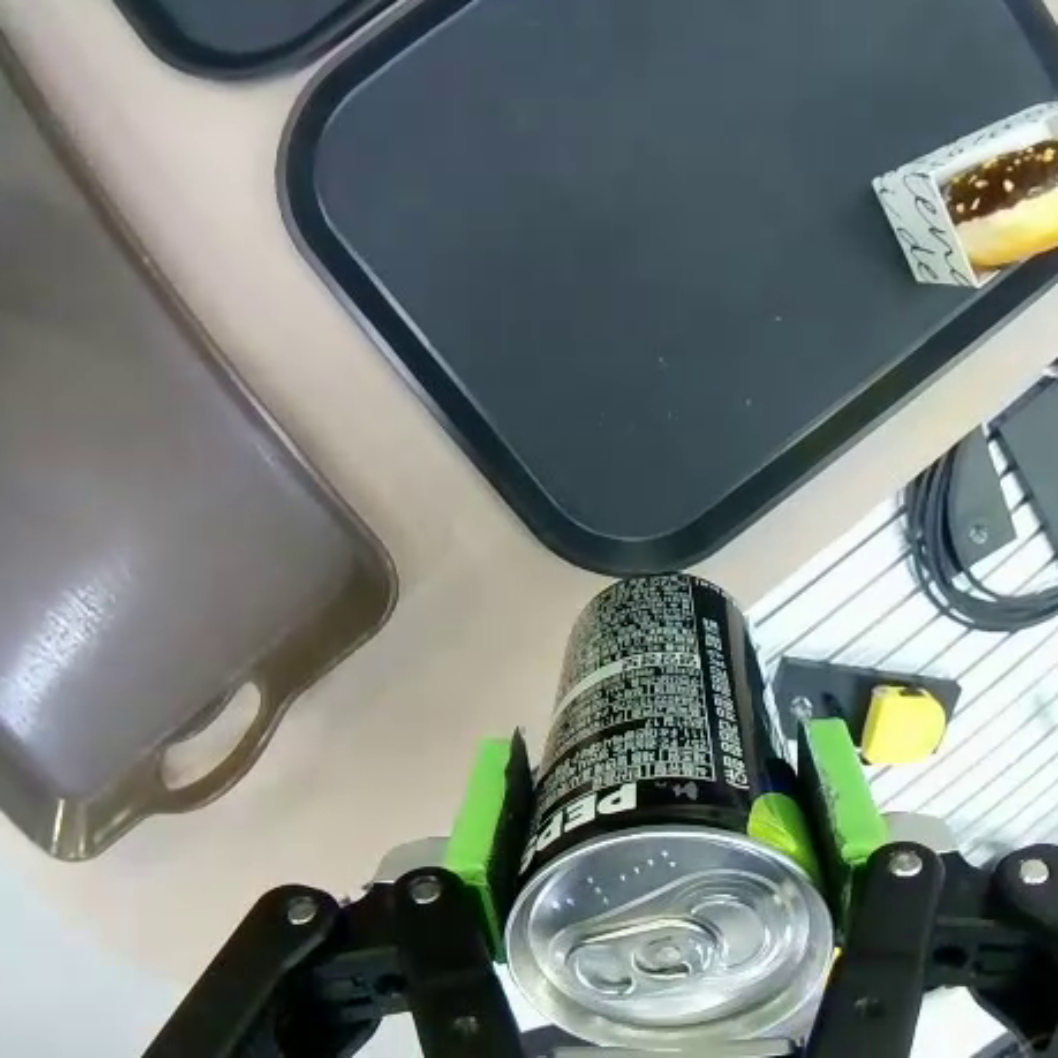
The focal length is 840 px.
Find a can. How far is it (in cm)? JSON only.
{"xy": [667, 925], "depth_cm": 11.3}
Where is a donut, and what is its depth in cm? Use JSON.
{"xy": [1043, 194], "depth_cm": 26.6}
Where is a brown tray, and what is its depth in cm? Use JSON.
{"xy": [134, 556], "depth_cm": 33.6}
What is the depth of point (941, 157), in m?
0.32
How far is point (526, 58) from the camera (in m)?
0.30
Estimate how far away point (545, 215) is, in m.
0.32
